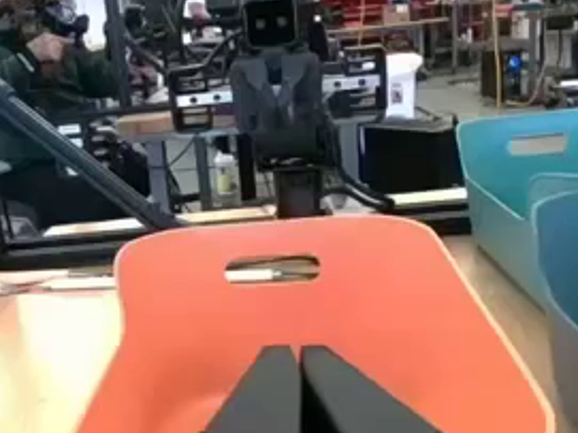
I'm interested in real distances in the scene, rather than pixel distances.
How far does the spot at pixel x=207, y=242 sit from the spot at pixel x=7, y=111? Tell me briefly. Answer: Just about 390 mm.
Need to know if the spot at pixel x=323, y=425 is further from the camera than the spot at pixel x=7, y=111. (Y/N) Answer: N
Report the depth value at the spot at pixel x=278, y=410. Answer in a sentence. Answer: That's 80 mm.
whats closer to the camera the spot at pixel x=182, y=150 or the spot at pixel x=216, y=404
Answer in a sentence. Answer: The nearer one is the spot at pixel x=216, y=404.
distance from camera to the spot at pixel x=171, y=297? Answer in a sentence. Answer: Its depth is about 427 mm.
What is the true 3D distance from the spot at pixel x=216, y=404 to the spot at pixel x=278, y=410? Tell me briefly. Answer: approx 374 mm
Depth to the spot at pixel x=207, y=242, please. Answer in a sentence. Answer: It's about 431 mm away.
